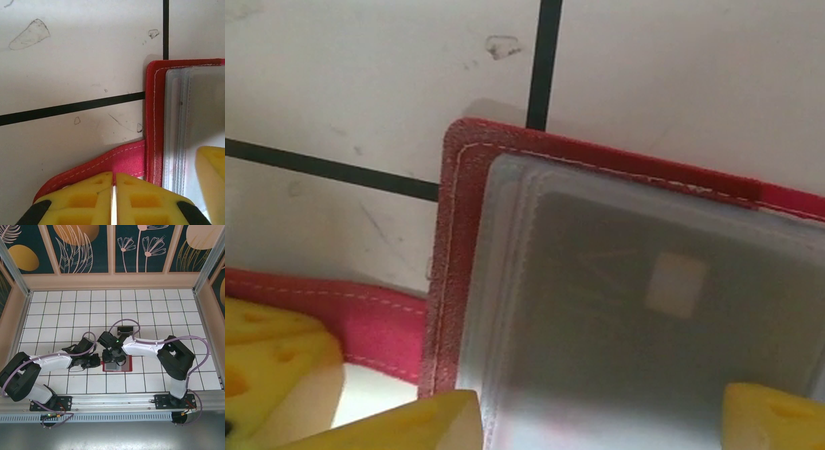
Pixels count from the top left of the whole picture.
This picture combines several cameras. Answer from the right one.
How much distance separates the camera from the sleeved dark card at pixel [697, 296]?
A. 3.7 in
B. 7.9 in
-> A
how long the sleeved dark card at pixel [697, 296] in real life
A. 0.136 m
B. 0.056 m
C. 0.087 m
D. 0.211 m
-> B
